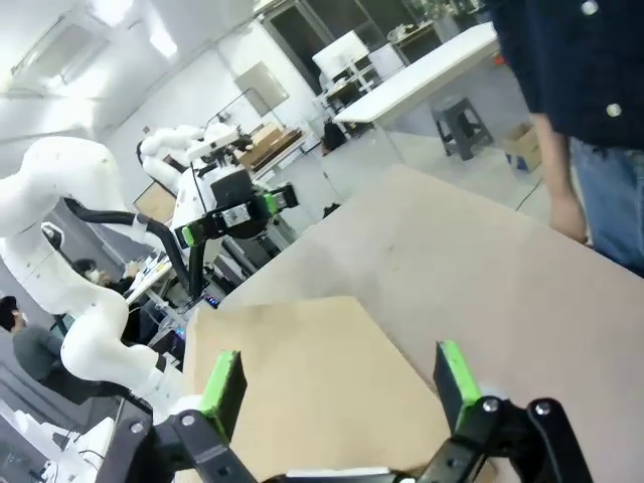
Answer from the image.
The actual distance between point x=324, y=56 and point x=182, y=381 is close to 4.23 meters.
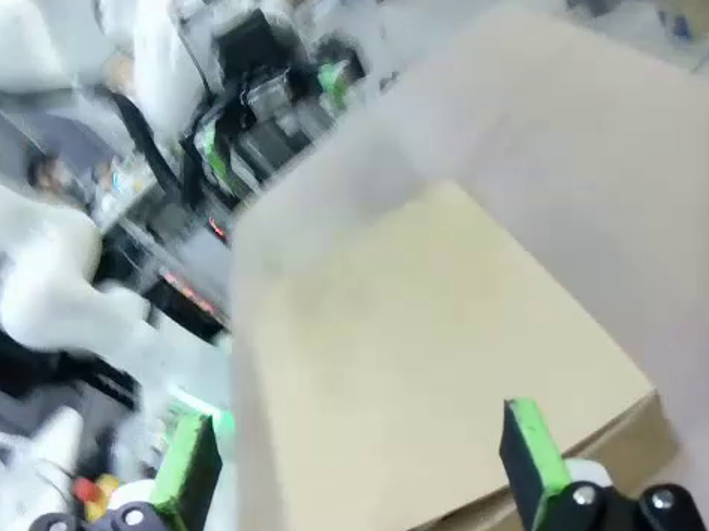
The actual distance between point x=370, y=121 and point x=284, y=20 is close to 0.39 meters.
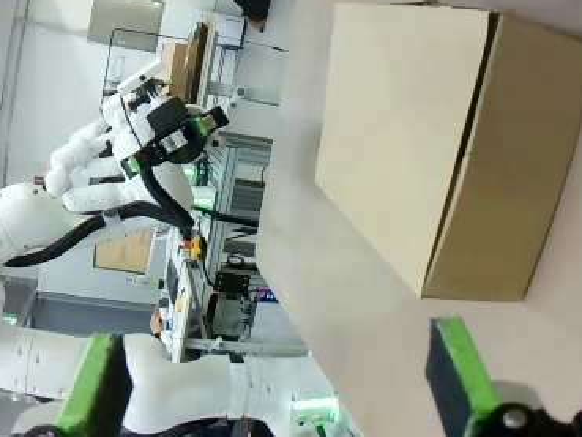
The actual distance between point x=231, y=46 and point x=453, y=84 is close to 5.30 meters.
